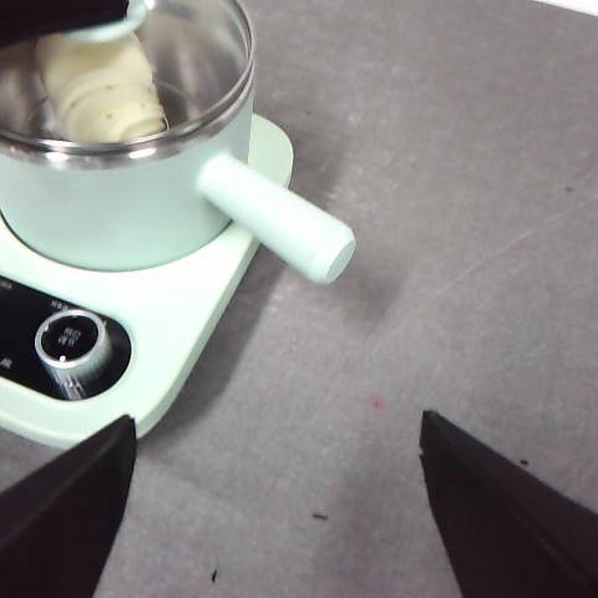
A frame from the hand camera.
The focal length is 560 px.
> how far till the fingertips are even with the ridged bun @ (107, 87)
20.9 cm.
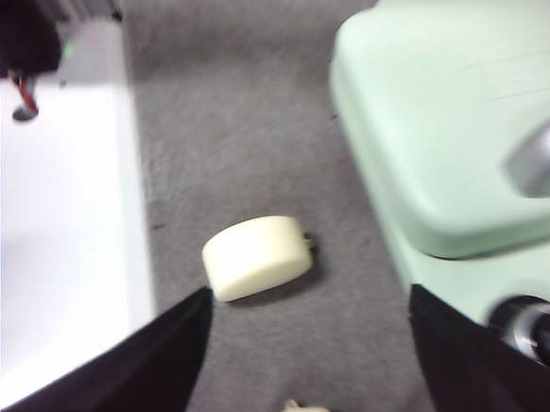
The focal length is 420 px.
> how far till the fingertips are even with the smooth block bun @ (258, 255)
11.0 cm.
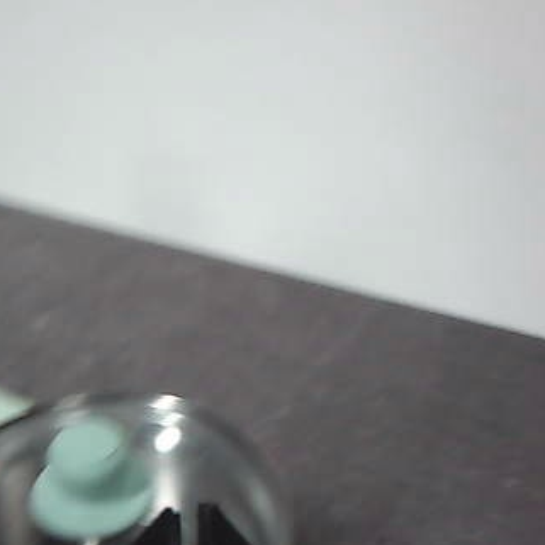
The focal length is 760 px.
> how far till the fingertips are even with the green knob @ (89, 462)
15.1 cm.
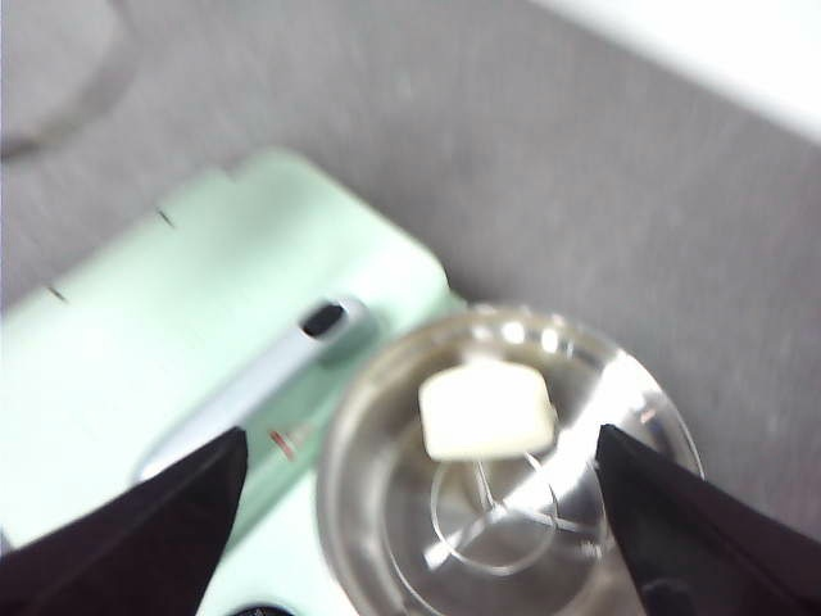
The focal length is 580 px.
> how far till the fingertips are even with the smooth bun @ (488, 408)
12.0 cm.
